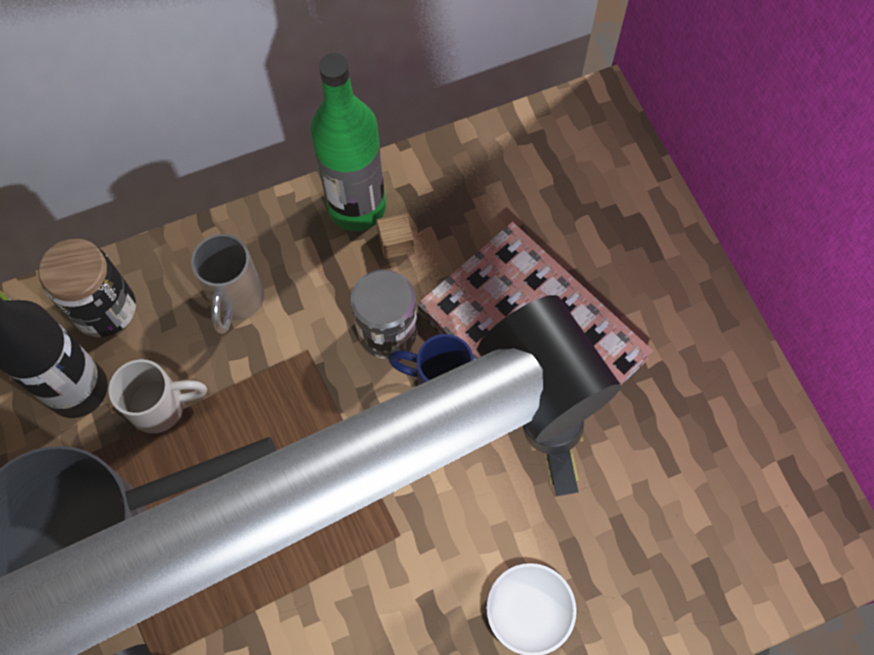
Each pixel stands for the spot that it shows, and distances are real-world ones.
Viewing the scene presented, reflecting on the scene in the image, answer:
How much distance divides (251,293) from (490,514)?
0.388m

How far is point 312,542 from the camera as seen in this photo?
1.143m

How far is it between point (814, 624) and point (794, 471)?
0.174 m

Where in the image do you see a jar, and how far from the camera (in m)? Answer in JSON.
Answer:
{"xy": [86, 287], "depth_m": 1.128}

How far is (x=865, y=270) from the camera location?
0.991 m

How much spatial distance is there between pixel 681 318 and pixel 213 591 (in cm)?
64.8

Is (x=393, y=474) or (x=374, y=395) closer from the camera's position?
(x=393, y=474)

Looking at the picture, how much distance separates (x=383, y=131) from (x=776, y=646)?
3.512 ft

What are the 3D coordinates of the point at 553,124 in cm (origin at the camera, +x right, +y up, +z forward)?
(15.8, 27.5, 134.9)

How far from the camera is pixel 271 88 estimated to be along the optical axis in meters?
1.304

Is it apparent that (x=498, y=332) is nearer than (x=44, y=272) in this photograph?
Yes

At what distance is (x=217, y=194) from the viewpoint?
147.4 cm

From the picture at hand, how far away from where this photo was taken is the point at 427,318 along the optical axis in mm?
1237

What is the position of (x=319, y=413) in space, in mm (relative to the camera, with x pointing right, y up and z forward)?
(-141, -103, 1200)

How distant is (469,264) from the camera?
4.079ft

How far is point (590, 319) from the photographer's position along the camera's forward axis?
1215 millimetres

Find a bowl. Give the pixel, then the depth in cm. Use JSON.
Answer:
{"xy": [531, 609], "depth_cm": 111.3}

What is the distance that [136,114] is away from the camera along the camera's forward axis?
124.5 cm

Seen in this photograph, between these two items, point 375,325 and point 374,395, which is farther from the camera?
point 374,395
